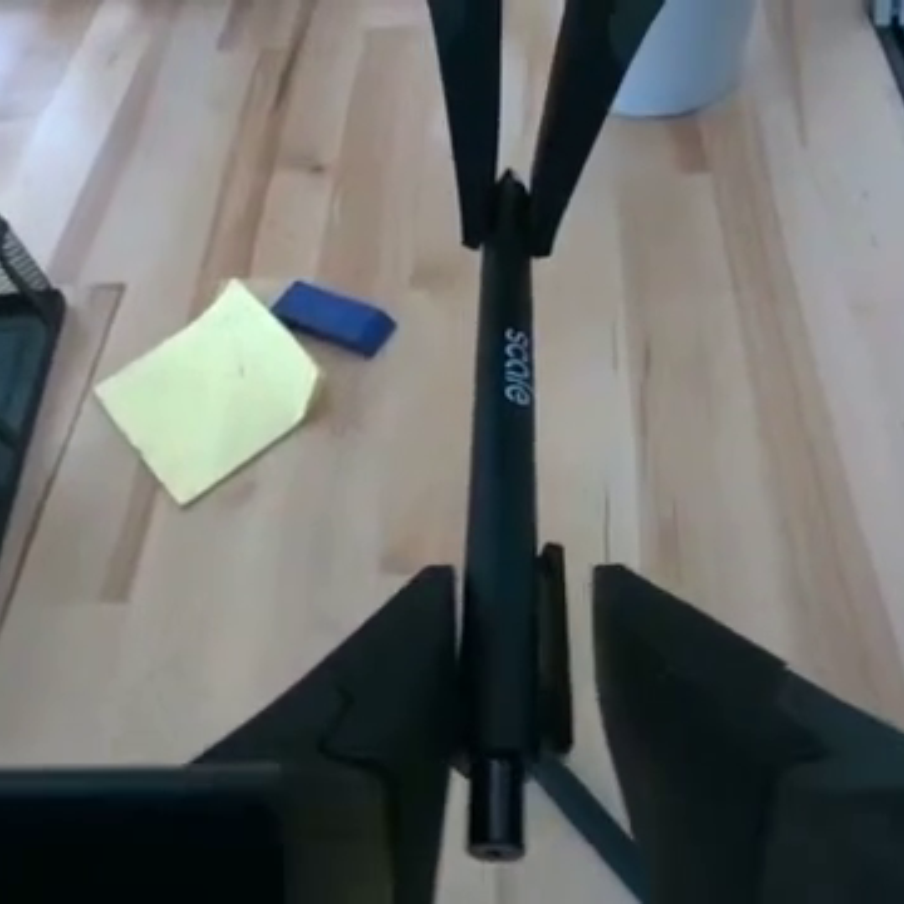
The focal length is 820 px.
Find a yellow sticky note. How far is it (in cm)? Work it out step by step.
Location: (217, 390)
Edge pixels: (137, 451), (292, 332)
Apparent size = √((292 − 137)² + (451 − 332)²) = 195 px
Actual size ≈ 7.7 cm
Depth = focal length × actual size / apparent size = 820 × 7.7 / 195 = 32.4 cm
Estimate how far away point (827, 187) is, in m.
0.36
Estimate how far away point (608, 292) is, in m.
0.34
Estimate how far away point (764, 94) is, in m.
0.40
